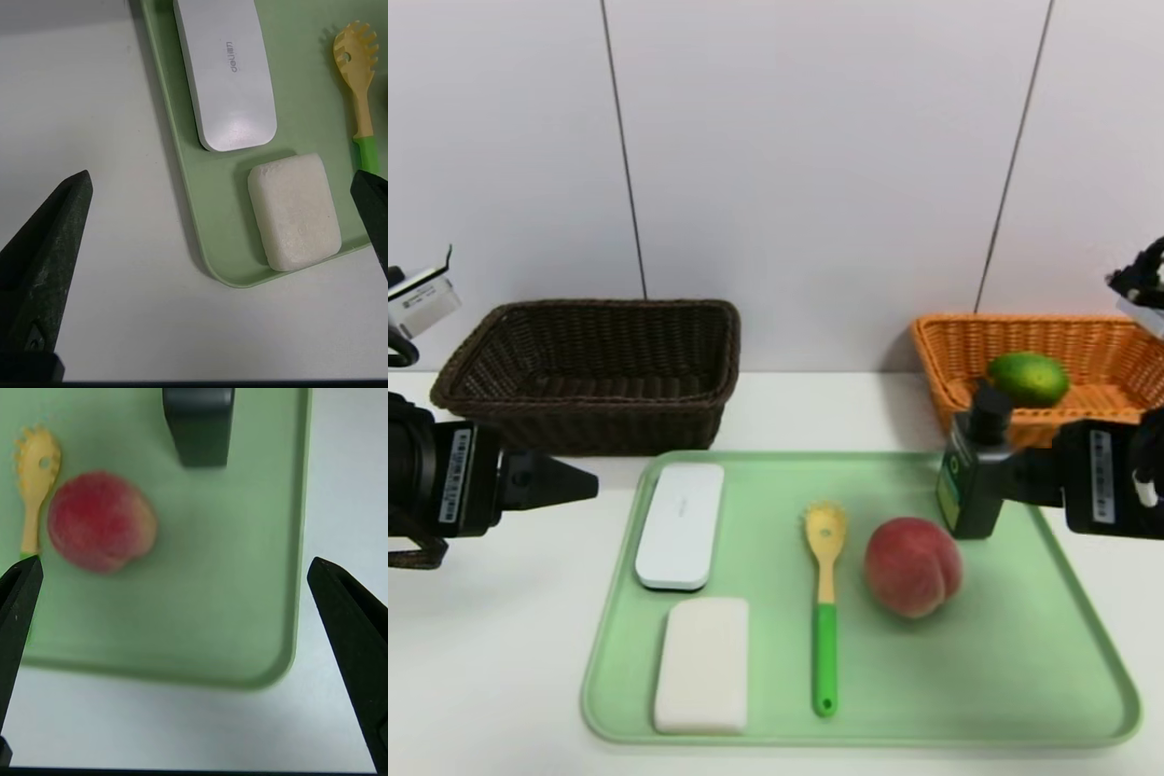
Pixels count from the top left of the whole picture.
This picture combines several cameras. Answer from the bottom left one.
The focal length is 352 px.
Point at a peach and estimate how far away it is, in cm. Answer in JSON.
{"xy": [100, 520], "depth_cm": 21.2}
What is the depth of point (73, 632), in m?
0.29
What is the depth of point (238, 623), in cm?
26.7
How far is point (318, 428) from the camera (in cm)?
26.3
